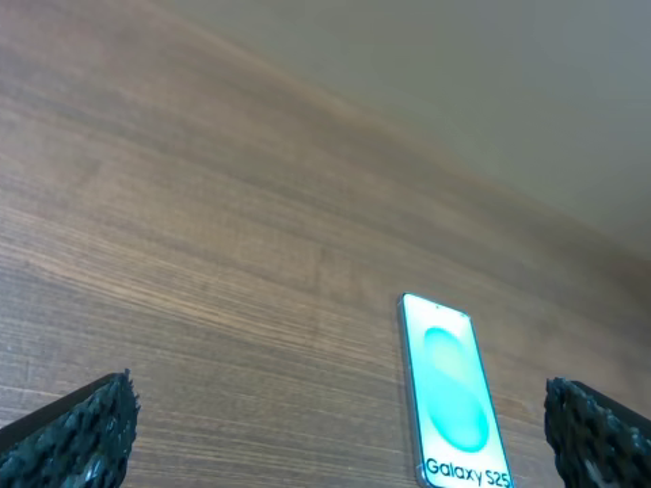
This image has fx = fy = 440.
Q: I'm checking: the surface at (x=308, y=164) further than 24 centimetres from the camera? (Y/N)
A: Y
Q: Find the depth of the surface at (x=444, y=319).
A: 34.8 centimetres
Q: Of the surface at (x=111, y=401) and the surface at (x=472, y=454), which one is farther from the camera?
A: the surface at (x=472, y=454)
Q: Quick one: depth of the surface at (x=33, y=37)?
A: 35.6 centimetres
